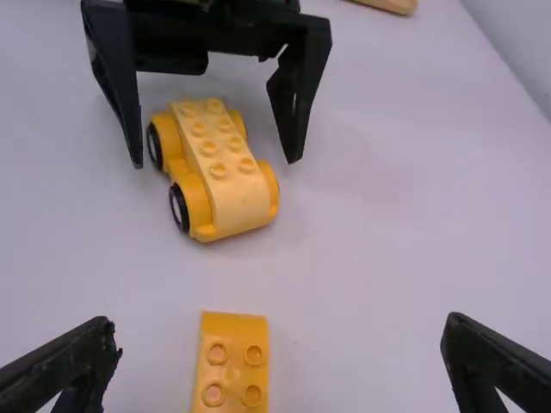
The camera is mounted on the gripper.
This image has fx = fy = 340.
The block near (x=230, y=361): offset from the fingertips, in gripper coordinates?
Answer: 0.021m left, 0.051m down, 0.033m forward
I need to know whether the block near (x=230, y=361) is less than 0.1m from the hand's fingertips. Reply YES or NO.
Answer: YES
